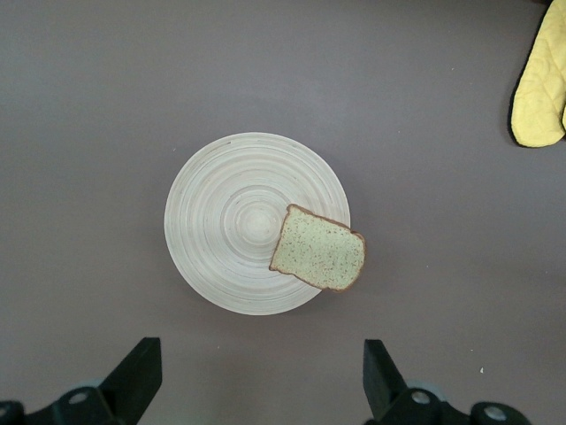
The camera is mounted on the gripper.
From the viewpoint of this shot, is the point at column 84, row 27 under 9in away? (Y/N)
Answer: N
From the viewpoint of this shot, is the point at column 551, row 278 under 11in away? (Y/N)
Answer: N
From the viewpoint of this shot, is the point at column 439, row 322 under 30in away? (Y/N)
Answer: Y
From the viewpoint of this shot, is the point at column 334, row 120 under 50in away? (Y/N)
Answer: Y
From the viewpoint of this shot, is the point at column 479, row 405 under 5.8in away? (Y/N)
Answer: Y
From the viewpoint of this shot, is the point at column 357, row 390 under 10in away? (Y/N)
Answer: N
